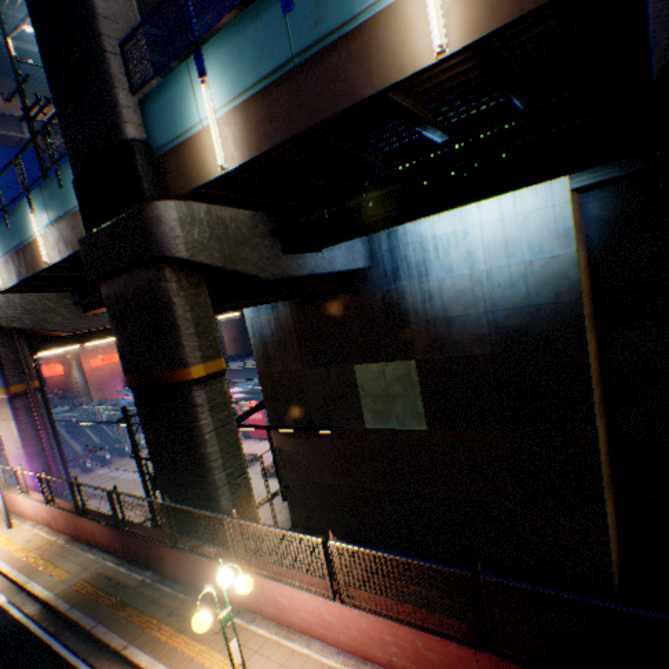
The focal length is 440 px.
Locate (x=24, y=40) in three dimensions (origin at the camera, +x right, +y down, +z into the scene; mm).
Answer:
(-17746, -16694, 25581)

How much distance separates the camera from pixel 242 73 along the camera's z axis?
9.27 metres

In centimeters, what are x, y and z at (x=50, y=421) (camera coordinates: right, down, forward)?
(-1402, 431, 2076)

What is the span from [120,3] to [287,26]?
18.8 ft

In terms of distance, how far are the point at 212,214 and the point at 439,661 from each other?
36.1 ft

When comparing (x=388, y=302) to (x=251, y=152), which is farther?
(x=388, y=302)

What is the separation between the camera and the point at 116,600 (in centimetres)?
1006

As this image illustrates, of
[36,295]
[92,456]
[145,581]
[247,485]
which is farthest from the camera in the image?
[92,456]

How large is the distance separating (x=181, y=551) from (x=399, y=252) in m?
12.9

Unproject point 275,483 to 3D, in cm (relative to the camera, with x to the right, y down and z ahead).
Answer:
(-422, 1071, 3064)

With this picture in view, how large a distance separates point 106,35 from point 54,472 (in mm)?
18898

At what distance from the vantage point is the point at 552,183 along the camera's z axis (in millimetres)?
14417

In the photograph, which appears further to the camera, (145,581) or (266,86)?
(145,581)

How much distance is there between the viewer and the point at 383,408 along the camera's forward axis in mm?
19379

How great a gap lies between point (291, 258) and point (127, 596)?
10510 mm

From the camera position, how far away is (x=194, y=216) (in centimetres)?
1146

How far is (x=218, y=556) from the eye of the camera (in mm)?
9125

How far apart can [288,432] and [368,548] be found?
16.8 meters

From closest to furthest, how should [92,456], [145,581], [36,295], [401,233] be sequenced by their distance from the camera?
[145,581] < [401,233] < [36,295] < [92,456]

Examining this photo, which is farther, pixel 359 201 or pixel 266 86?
pixel 359 201

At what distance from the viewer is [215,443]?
1185 cm

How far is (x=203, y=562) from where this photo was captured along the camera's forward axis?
31.3 ft

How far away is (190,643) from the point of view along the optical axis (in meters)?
8.23
